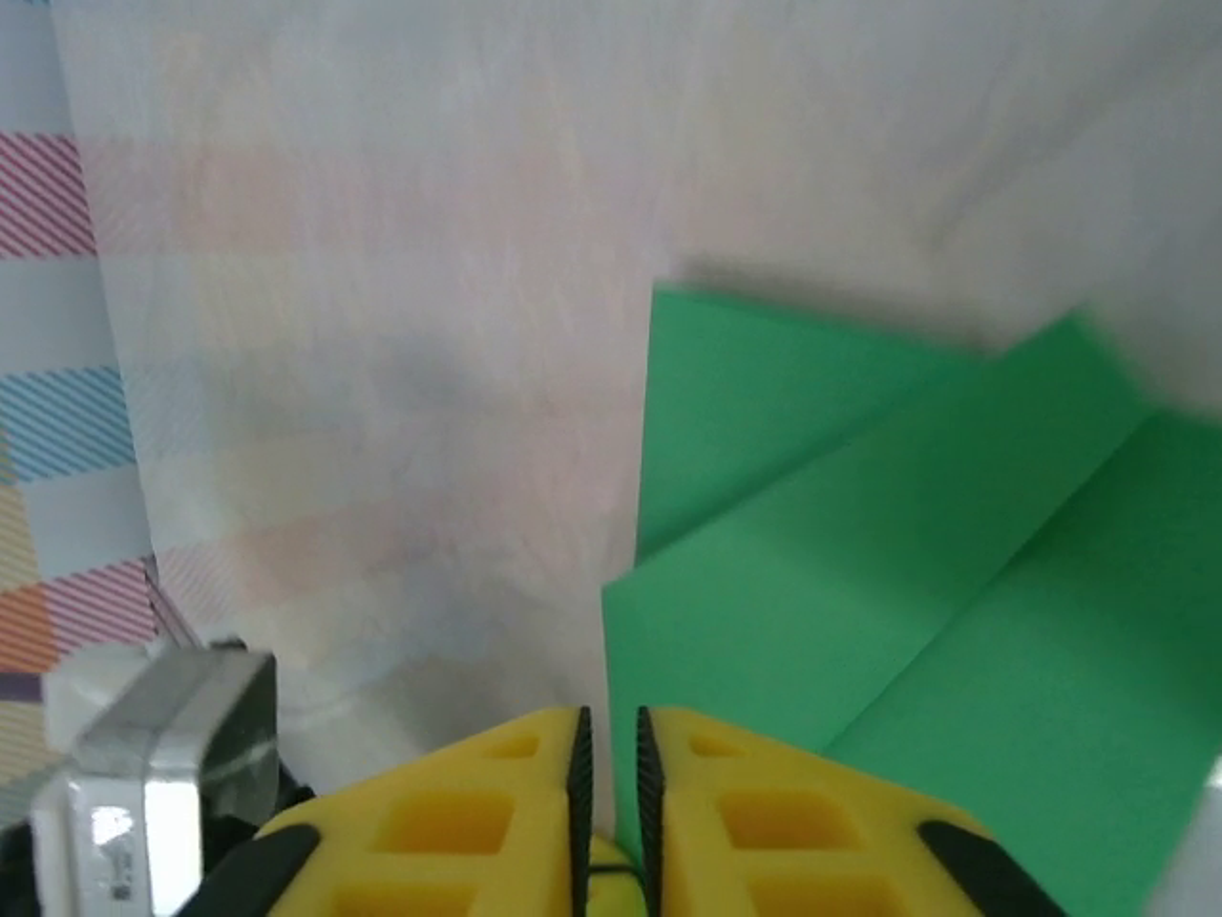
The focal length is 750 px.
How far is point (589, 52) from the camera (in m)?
0.142
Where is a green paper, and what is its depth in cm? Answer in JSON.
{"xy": [774, 619], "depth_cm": 13.4}
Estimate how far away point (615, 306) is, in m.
0.151
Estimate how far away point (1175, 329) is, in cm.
8.4
